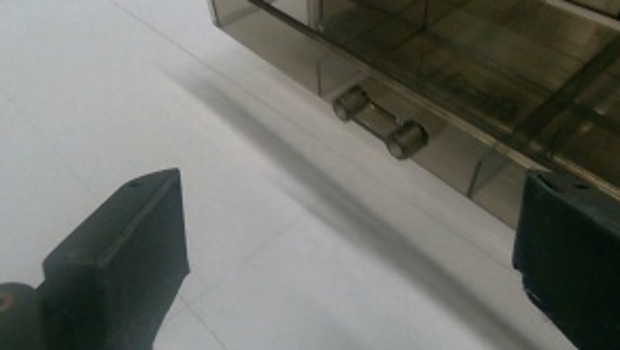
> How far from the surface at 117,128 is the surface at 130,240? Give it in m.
0.174 m
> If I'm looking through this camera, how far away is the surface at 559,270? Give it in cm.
8.4 cm
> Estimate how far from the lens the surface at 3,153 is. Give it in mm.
217 mm
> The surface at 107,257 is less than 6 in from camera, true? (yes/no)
yes
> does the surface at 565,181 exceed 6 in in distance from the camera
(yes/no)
no
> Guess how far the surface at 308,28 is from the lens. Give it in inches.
6.6 in
